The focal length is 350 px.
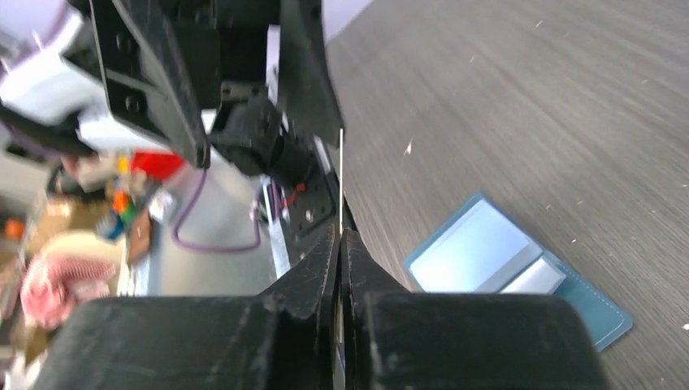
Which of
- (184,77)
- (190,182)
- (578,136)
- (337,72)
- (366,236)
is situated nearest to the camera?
(184,77)

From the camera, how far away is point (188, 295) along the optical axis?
58.1 centimetres

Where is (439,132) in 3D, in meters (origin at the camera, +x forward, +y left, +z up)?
(0.396, -0.104, 0.073)

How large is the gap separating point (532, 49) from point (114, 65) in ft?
1.229

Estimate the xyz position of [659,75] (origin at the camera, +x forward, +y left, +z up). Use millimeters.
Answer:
(282, -253, 97)

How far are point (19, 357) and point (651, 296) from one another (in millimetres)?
2890

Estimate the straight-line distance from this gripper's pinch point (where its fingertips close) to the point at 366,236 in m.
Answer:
0.255

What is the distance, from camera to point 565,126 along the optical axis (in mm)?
312

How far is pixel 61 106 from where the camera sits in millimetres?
377

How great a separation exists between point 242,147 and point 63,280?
1407 millimetres

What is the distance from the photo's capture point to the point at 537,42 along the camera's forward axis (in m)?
0.364

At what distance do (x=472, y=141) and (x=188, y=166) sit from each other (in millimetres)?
645

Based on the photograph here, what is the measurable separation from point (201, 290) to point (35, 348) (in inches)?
95.02

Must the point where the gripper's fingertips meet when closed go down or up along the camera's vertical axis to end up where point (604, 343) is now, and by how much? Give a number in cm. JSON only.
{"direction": "down", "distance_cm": 7.7}

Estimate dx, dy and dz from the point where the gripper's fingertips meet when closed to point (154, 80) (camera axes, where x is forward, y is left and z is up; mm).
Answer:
(9, 84, 70)

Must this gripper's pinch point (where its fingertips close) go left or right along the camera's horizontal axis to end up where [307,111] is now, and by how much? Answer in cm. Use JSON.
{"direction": "left", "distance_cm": 1.9}

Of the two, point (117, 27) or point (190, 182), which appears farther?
point (190, 182)

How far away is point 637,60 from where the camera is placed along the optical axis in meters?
0.297

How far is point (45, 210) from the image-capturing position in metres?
2.582

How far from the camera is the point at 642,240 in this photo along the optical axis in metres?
0.248

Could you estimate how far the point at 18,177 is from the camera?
9.964 feet

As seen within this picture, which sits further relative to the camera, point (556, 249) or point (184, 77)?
point (556, 249)

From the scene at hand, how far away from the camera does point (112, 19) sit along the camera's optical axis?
16.2cm

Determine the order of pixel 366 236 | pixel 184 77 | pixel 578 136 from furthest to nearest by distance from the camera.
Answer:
pixel 366 236 → pixel 578 136 → pixel 184 77

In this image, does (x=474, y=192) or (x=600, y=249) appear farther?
(x=474, y=192)

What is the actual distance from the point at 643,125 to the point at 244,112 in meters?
0.378

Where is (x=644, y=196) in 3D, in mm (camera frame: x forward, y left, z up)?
(257, -220, 0)
